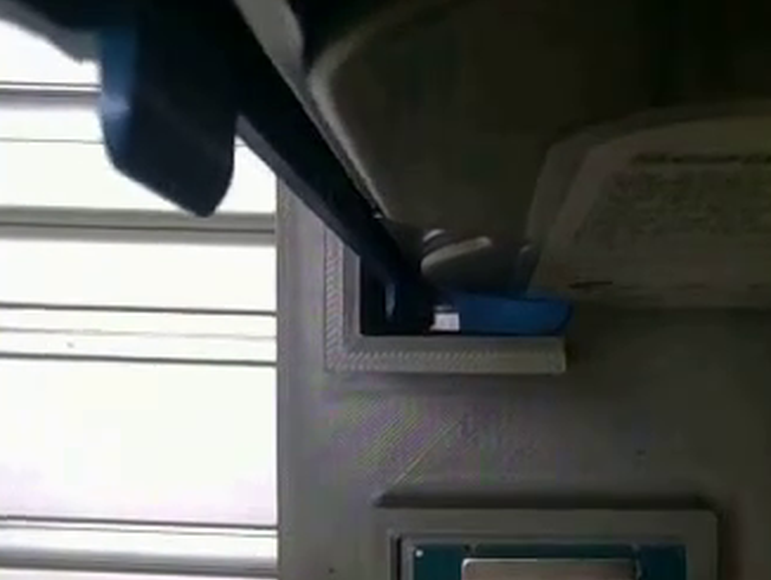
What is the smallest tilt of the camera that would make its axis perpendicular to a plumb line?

81°

